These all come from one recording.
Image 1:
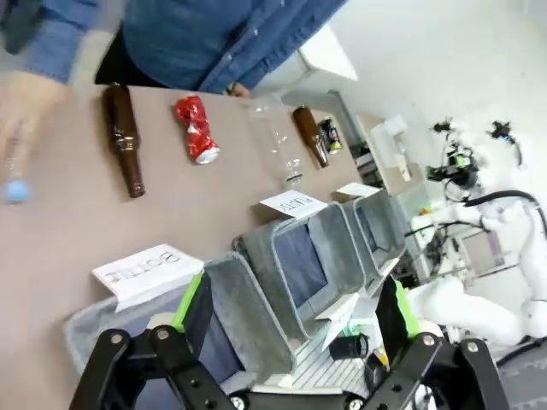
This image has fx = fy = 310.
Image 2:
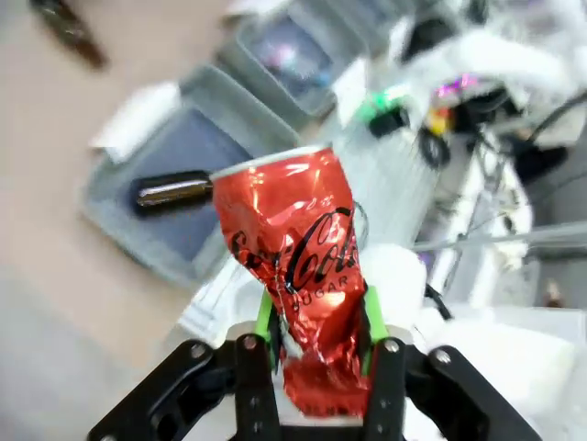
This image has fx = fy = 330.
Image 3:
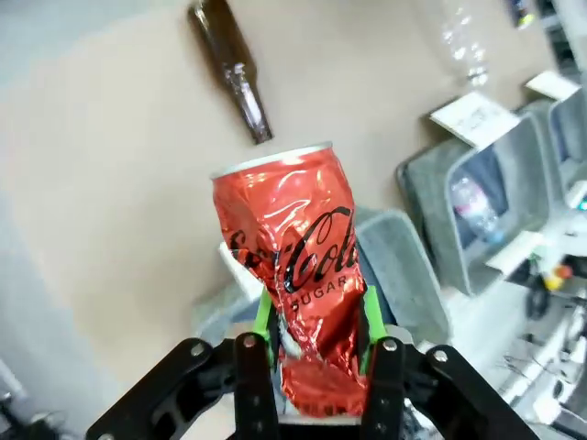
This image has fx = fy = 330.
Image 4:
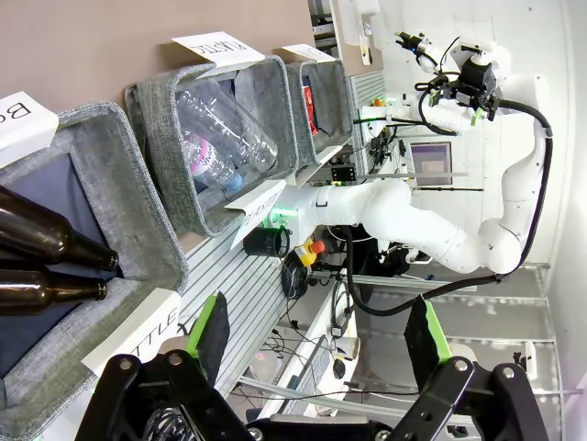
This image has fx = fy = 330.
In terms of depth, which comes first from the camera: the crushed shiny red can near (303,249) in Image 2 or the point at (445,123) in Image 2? The nearer to the camera, of the crushed shiny red can near (303,249) in Image 2 and the point at (445,123) in Image 2, is the crushed shiny red can near (303,249) in Image 2.
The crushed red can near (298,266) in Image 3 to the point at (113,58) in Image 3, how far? The real-world distance between the crushed red can near (298,266) in Image 3 and the point at (113,58) in Image 3 is approximately 0.37 m.
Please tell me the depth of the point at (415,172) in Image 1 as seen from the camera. Seen from the camera, the point at (415,172) in Image 1 lies at a depth of 2.51 m.
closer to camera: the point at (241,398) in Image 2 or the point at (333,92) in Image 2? Looking at the point at (241,398) in Image 2 and the point at (333,92) in Image 2, the camera sits closer to the point at (241,398) in Image 2.
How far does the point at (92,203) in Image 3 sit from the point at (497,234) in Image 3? As the crow flies, the point at (497,234) in Image 3 to the point at (92,203) in Image 3 is 0.63 m.
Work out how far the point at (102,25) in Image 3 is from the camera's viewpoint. In camera coordinates, the point at (102,25) in Image 3 has a depth of 0.31 m.
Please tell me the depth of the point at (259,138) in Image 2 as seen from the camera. The z-distance from the camera to the point at (259,138) in Image 2 is 0.56 m.
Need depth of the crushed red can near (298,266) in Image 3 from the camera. The distance between the lens and the crushed red can near (298,266) in Image 3 is 0.12 m.
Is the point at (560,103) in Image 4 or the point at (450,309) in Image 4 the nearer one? Comparing how far the point at (560,103) in Image 4 and the point at (450,309) in Image 4 are from the camera, the nearer is the point at (560,103) in Image 4.
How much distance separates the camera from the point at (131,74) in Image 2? The camera sees the point at (131,74) in Image 2 at a depth of 0.49 m.
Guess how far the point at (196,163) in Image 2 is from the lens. The point at (196,163) in Image 2 is at a depth of 0.54 m.
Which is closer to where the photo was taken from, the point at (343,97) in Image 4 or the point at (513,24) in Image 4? For the point at (343,97) in Image 4 versus the point at (513,24) in Image 4, closer to the camera is the point at (343,97) in Image 4.
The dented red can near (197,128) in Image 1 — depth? The z-distance from the camera to the dented red can near (197,128) in Image 1 is 0.56 m.
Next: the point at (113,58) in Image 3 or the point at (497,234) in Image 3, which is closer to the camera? Between the point at (113,58) in Image 3 and the point at (497,234) in Image 3, the one more in the foreground is the point at (113,58) in Image 3.
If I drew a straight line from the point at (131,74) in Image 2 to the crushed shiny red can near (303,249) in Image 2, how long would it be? The Euclidean distance from the point at (131,74) in Image 2 to the crushed shiny red can near (303,249) in Image 2 measures 0.54 m.
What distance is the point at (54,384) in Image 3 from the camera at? The estimated depth of the point at (54,384) in Image 3 from the camera is 0.34 m.
